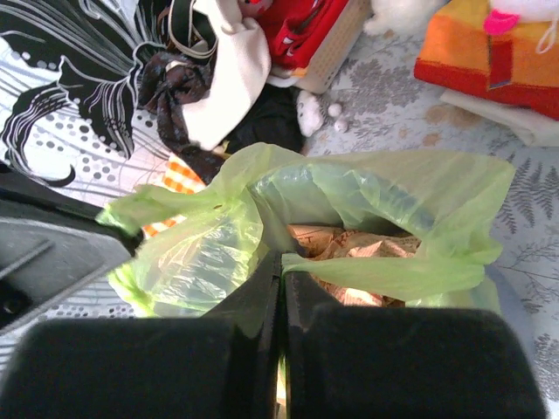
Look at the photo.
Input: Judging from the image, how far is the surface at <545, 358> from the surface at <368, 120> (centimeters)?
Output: 39.0 centimeters
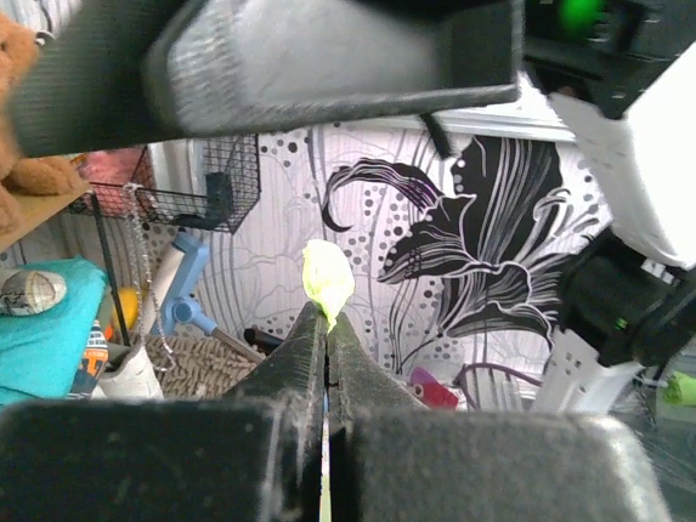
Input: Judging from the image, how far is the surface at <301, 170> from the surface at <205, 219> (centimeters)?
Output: 17.8 centimeters
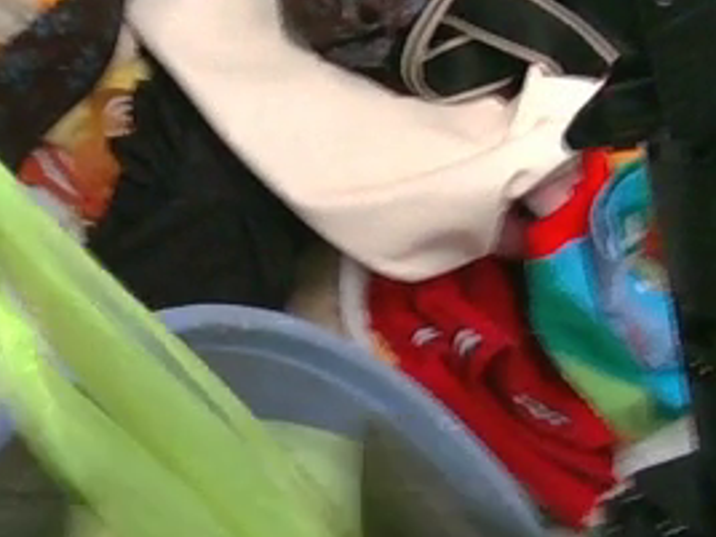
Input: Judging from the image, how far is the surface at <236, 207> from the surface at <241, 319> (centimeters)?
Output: 38.0 centimeters
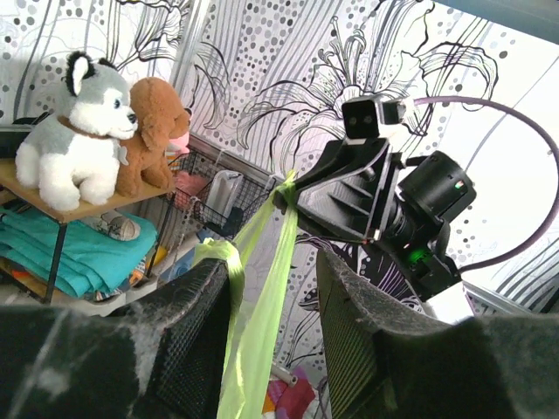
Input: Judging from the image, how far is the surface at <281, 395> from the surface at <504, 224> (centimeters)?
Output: 65.9 centimeters
